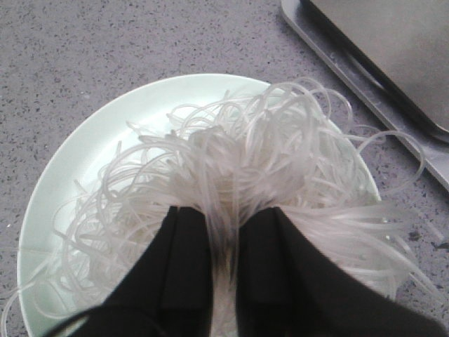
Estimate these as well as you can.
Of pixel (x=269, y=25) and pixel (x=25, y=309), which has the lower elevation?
pixel (x=269, y=25)
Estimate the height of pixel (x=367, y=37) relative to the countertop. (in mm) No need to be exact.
37 mm
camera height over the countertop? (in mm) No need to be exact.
193 mm
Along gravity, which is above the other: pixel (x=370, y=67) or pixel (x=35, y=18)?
pixel (x=370, y=67)
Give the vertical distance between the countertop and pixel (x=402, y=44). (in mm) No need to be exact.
36 mm
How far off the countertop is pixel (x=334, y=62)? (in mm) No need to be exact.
22 mm
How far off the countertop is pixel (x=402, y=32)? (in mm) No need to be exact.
36 mm
